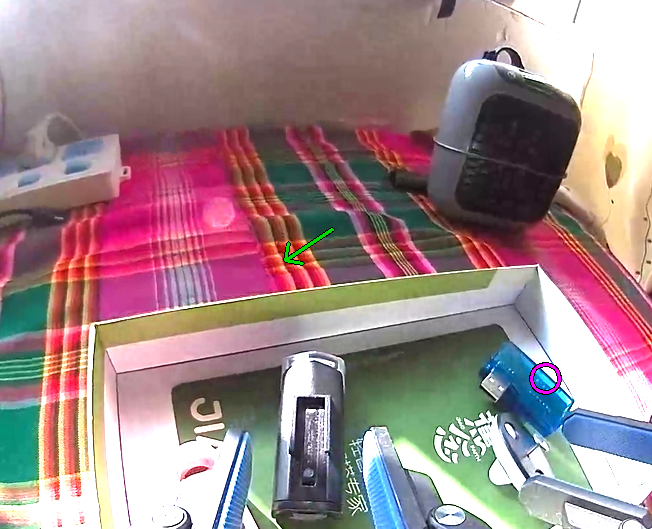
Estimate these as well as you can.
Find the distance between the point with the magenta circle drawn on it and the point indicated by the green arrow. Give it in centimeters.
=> As the crow flies, the point with the magenta circle drawn on it to the point indicated by the green arrow is 16.1 cm.
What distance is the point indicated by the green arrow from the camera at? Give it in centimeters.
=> From where the picture was taken, the point indicated by the green arrow is about 23.8 cm away.
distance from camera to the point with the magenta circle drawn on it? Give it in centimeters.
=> Seen from the camera, the point with the magenta circle drawn on it lies at a depth of 17.8 cm.
